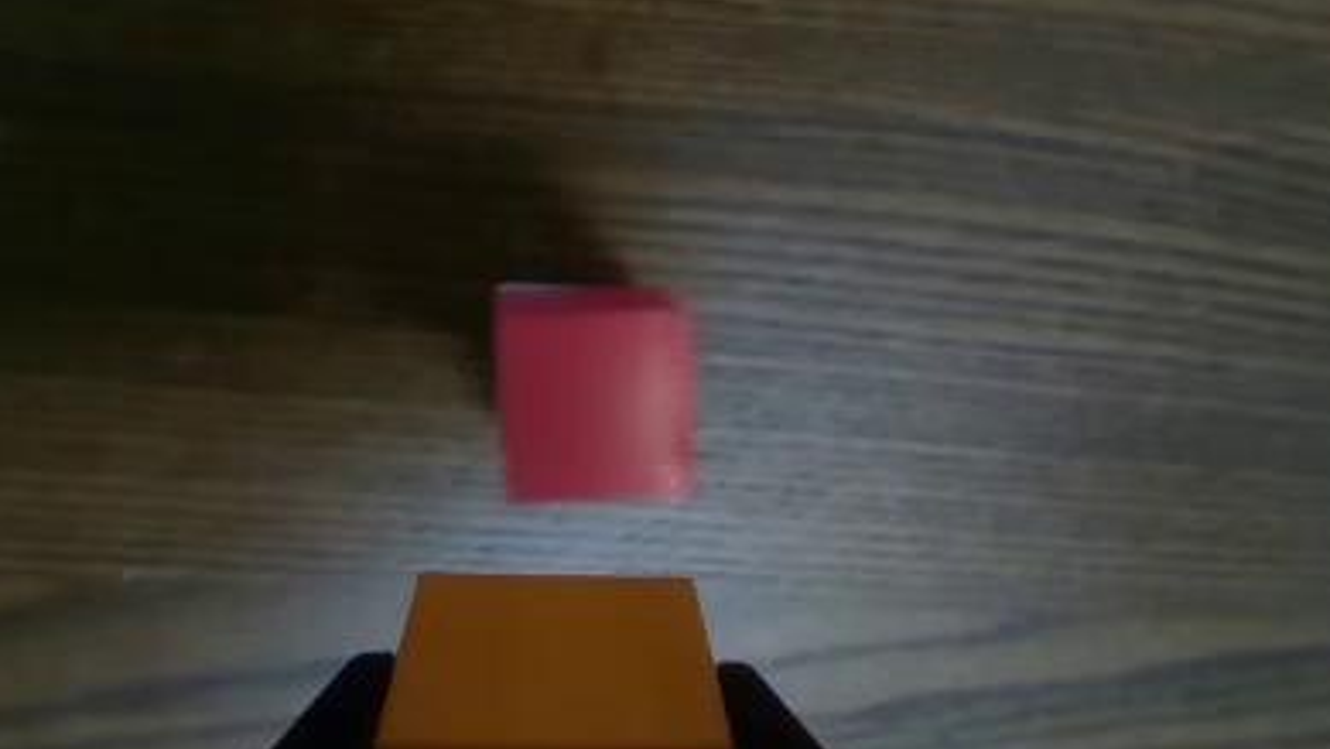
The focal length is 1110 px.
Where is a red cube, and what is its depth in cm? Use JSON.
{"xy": [593, 395], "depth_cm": 15.3}
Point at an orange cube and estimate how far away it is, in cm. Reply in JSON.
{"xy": [555, 685], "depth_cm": 8.7}
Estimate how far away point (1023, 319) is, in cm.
20.3
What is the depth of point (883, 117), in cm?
19.5
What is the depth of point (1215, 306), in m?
0.206
